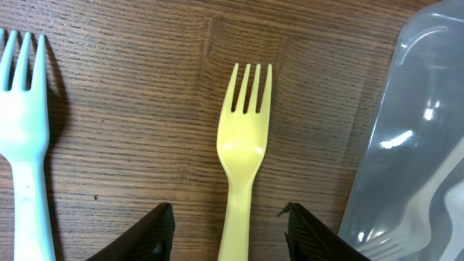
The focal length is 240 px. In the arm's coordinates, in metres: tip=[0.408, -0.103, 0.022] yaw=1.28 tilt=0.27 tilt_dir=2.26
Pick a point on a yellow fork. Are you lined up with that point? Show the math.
Yellow fork: at (242, 129)
Where the gripper would land: (221, 179)
Gap right in the picture ≈ 0.010 m
Gap up in the picture ≈ 0.029 m
Picture right, in the arm's axes = (cos(yaw), sin(yaw)) = (cos(1.28), sin(1.28)) = (0.287, 0.958)
Picture up, in the arm's axes = (-sin(yaw), cos(yaw)) = (-0.958, 0.287)
Move = gap right * picture right + gap up * picture up = 0.010 * (0.287, 0.958) + 0.029 * (-0.958, 0.287) = (-0.025, 0.018) m
Target = tip + move = (0.408, -0.103) + (-0.025, 0.018) = (0.383, -0.085) m
Distance to move = sqrt((-0.025)^2 + 0.018^2) = 0.031 m
Lined up (within 0.02 m)? 0.031 >= 0.02, so no
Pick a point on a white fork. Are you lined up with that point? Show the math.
White fork: at (25, 136)
Where the gripper would land: (221, 179)
Gap right in the picture ≈ -0.083 m
Gap up in the picture ≈ 0.029 m
Picture right, in the arm's axes = (cos(yaw), sin(yaw)) = (cos(1.28), sin(1.28)) = (0.287, 0.958)
Picture up, in the arm's axes = (-sin(yaw), cos(yaw)) = (-0.958, 0.287)
Move = gap right * picture right + gap up * picture up = -0.083 * (0.287, 0.958) + 0.029 * (-0.958, 0.287) = (-0.052, -0.071) m
Target = tip + move = (0.408, -0.103) + (-0.052, -0.071) = (0.356, -0.174) m
Distance to move = sqrt((-0.052)^2 + (-0.071)^2) = 0.088 m
Lined up (within 0.02 m)? 0.088 >= 0.02, so no
